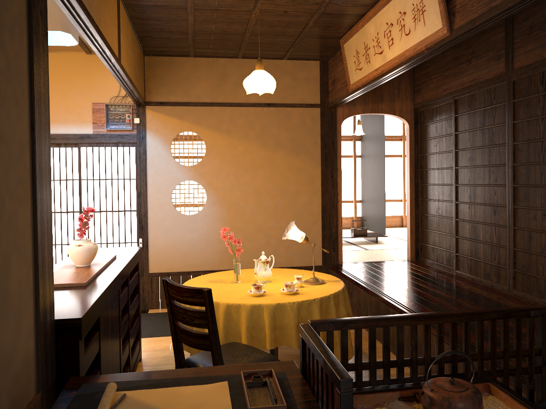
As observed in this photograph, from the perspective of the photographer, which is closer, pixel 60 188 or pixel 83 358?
pixel 83 358

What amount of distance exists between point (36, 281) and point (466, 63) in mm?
4665

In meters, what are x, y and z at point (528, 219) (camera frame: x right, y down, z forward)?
(2.23, 0.25, 4.12)

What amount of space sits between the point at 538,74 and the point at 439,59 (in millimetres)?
1677

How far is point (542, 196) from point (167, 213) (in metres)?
3.93

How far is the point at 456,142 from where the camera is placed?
5.23 meters

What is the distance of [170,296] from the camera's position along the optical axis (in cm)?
275

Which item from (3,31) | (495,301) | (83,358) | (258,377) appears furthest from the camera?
(495,301)

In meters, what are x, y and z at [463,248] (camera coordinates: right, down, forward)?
(2.07, 0.63, 5.14)

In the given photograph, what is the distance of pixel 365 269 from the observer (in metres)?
5.72

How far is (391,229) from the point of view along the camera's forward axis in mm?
10284

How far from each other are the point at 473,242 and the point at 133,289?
11.3ft

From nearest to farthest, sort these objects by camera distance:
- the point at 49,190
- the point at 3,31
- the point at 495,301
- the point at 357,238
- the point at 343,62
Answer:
the point at 3,31 < the point at 49,190 < the point at 495,301 < the point at 343,62 < the point at 357,238

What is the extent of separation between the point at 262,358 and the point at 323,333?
0.69 meters

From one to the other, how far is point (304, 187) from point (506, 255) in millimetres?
2452

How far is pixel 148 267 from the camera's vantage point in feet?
18.6

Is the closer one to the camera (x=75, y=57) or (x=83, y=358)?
(x=83, y=358)

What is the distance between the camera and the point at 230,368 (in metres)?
1.89

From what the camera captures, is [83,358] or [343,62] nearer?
[83,358]

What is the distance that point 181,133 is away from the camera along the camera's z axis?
16495 millimetres

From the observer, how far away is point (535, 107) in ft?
13.2

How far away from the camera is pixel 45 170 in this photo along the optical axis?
184 cm

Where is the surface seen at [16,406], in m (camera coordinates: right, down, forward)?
(-0.84, 0.71, 1.54)
